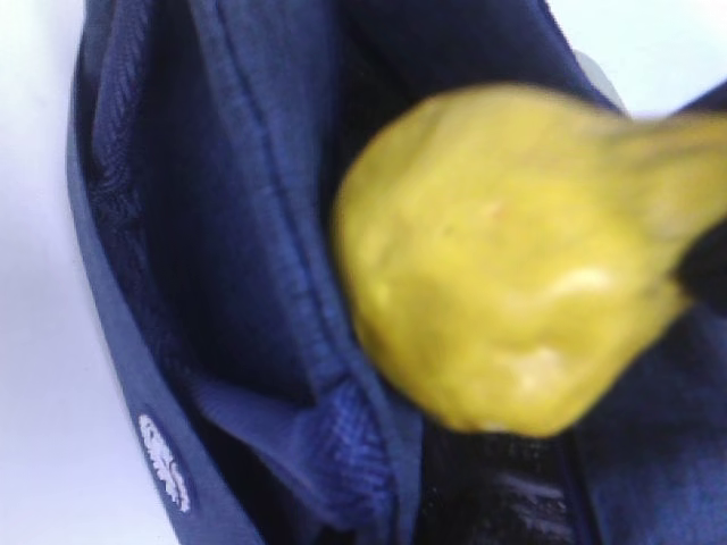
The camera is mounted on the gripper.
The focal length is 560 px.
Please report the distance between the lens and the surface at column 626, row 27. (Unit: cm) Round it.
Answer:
43 cm
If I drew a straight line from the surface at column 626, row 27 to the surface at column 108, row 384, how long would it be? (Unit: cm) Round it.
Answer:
43 cm
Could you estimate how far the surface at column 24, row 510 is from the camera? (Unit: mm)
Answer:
253 mm
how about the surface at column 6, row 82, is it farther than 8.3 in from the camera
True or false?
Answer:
True
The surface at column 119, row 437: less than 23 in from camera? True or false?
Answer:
True
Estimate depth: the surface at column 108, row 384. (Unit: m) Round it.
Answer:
0.27 m
